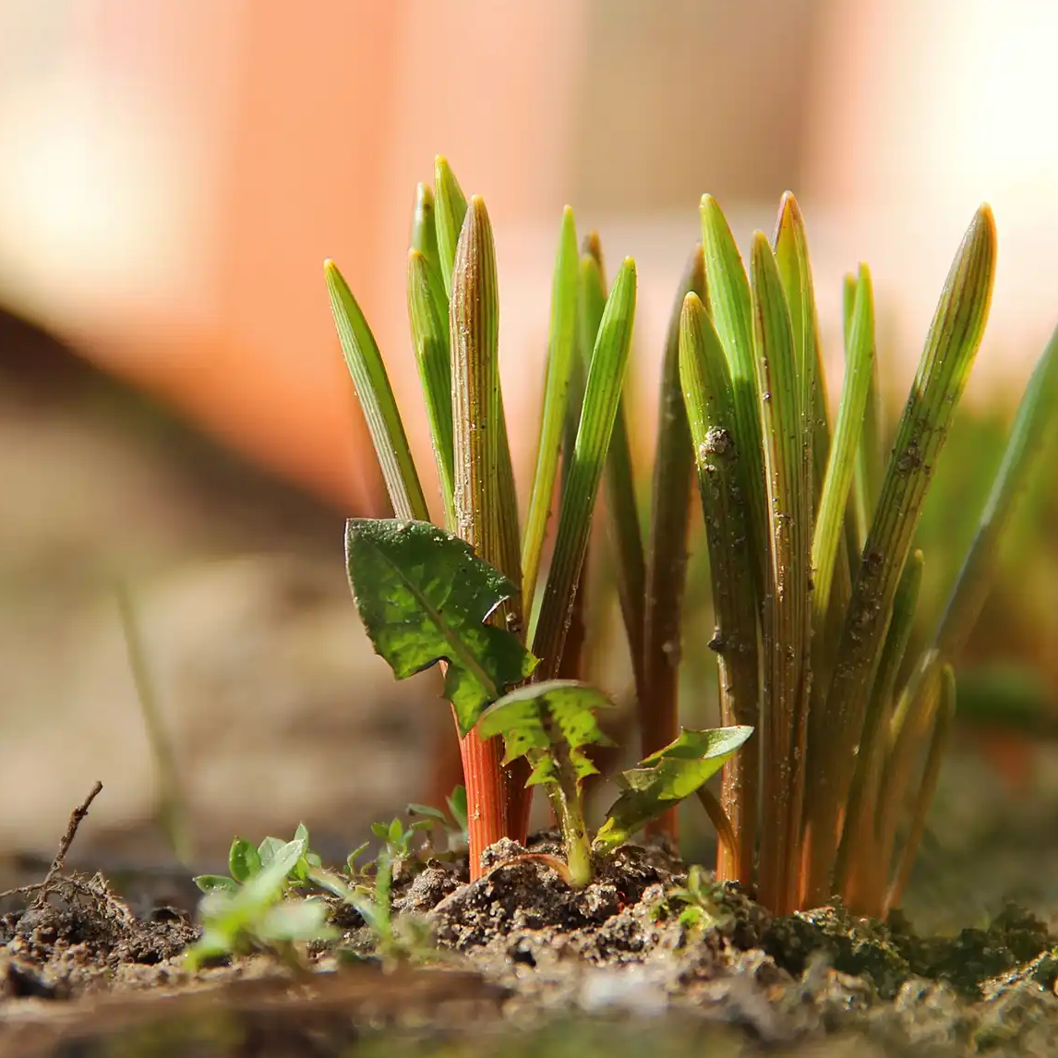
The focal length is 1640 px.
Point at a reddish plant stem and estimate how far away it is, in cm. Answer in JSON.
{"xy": [485, 799], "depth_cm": 22.8}
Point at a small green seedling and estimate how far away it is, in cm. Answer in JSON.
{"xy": [568, 764], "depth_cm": 21.4}
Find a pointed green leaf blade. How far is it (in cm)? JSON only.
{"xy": [782, 571], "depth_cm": 21.7}
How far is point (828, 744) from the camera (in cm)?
22.9
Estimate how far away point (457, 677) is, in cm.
21.3
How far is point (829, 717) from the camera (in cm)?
22.9
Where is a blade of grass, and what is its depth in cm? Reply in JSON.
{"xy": [903, 508], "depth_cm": 22.3}
